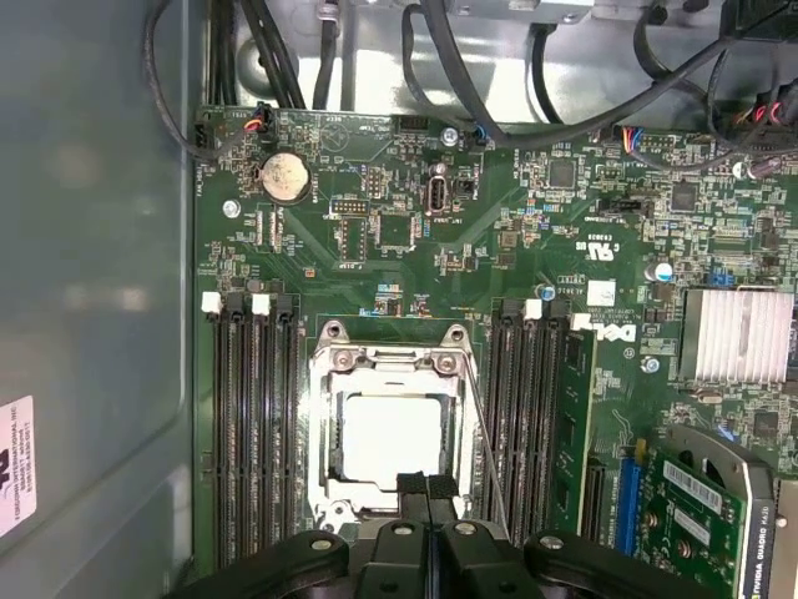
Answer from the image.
[request] How far back from the lens is the finned heat sink?
Options: 22.4 centimetres | 12.1 centimetres | 6.6 centimetres
[reply] 22.4 centimetres
[request] Please check if the finned heat sink's width goes beyond 3 centimetres.
Options: Yes | No
[reply] Yes
[request] Where along the depth axis is the cpu, counting from the camera?
Options: 22.4 centimetres | 10.2 centimetres
[reply] 22.4 centimetres
[request] Along the viewing direction, how far away is the socket?
Options: 46.0 centimetres | 22.3 centimetres | 94.9 centimetres | 195.7 centimetres
[reply] 22.3 centimetres
